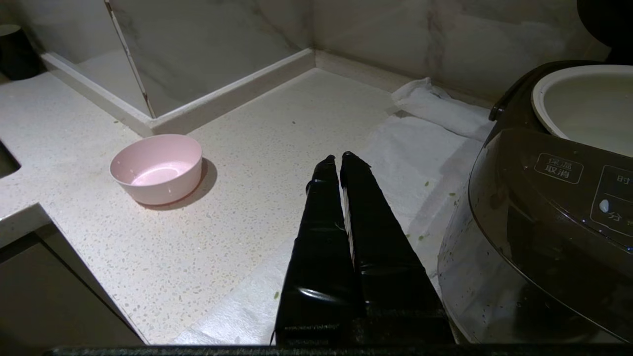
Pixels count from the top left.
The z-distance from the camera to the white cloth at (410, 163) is 48.5 centimeters.
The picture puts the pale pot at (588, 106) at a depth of 34.5 centimeters.
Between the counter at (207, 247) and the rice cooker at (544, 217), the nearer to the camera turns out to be the rice cooker.
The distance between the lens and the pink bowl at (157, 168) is 48.8 centimeters.
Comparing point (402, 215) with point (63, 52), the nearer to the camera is point (402, 215).
